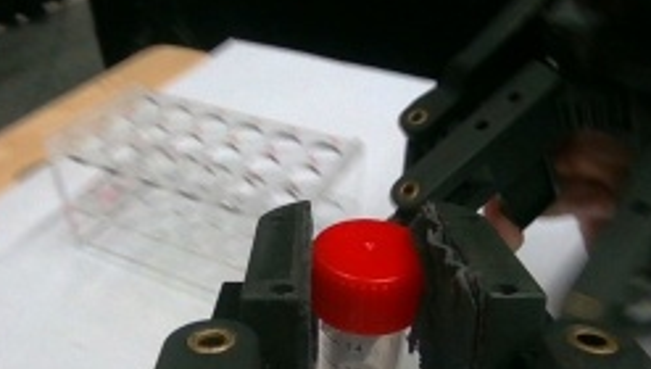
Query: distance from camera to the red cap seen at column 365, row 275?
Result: 0.092m
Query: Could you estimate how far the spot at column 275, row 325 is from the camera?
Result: 0.076m
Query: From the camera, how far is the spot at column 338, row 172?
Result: 0.296m
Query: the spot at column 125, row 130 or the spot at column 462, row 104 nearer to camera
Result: The spot at column 462, row 104
